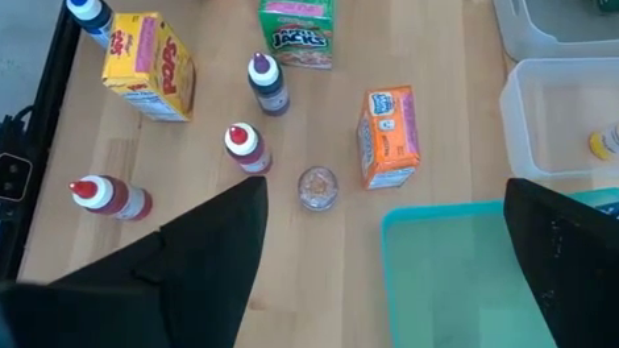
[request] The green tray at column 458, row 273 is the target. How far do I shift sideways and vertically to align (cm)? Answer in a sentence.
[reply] In the plane normal to the approach direction, the tool must move to align with the green tray at column 458, row 273 by 10.3 cm right and 25.1 cm down.
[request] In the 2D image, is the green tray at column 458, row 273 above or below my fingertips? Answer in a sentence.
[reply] In the 2D image, the green tray at column 458, row 273 is below the fingertips.
